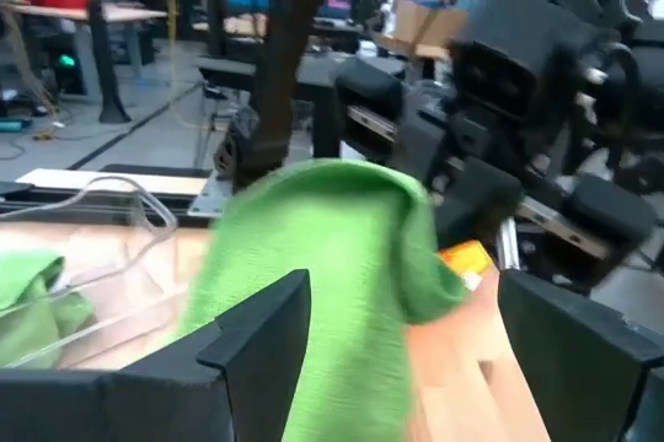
How far left or right should I steer the arm to line up with the green towel at 14,275? Tell me briefly.

0.321m left.

How far does the hand have to reach forward to get level with the green towel at 14,275? Tell me briefly.

About 0.211m along the axis.

